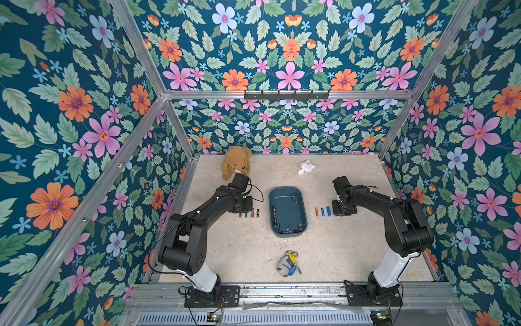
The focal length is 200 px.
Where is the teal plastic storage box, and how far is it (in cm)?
(288, 212), 97.5 cm
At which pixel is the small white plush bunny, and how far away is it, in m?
(306, 166), 1.131 m
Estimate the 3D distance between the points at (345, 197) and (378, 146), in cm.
67.6
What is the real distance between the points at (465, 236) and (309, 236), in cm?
57.2
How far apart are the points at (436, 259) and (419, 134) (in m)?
0.563
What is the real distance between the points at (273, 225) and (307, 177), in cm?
34.5
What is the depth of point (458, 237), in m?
0.756
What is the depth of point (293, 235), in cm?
90.4
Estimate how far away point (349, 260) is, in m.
0.843
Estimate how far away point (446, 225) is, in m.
0.809
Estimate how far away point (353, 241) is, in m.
0.894
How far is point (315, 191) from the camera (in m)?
1.068
